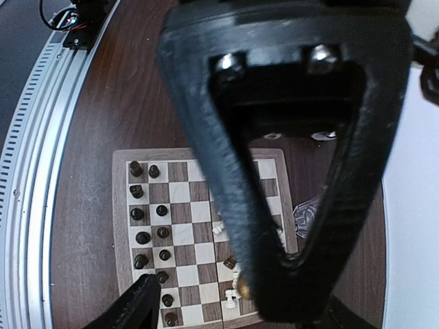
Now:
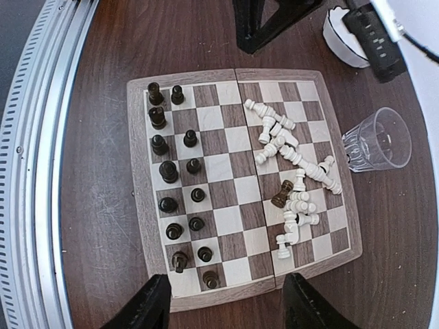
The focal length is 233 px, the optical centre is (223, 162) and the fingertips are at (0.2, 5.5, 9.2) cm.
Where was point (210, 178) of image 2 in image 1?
[175, 242]
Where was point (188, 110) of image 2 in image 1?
[162, 183]
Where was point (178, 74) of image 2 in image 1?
[156, 149]
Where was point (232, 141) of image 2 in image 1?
[196, 213]
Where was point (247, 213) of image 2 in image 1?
[203, 271]
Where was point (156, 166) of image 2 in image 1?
[133, 229]
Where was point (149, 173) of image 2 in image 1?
[127, 234]
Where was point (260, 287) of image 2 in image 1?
[211, 328]
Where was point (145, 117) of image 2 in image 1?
[126, 186]
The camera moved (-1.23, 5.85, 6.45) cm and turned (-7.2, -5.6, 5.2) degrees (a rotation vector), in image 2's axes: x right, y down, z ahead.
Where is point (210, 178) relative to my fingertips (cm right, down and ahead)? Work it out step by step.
Match in image 1: (175, 242)
Lens distortion: too large to triangulate
Depth by eye: about 26.2 cm
Right of the camera = (x - centre x) * depth / focal length = (210 - 223) * 26.2 / 233 = -1.5 cm
Down from the camera = (y - centre y) * depth / focal length = (178 - 162) * 26.2 / 233 = 1.8 cm
From the fingertips = (right, down, depth) - fingertips = (-1.5, 1.8, 26.2) - (0.2, 5.5, 9.2) = (-1.7, -3.7, 17.0) cm
Would the fingertips close on that exact spot? no
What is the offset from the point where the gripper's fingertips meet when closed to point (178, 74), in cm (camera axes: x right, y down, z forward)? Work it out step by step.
Match in image 1: (156, 149)
Lens distortion: too large to triangulate
Depth by eye: about 28.1 cm
Right of the camera: about -5.8 cm
Down from the camera: about -11.3 cm
From the fingertips = (right, down, depth) - fingertips = (-5.8, -11.3, 28.1) - (0.2, 5.5, 9.2) = (-6.0, -16.8, 18.9) cm
Would the fingertips close on that exact spot? no
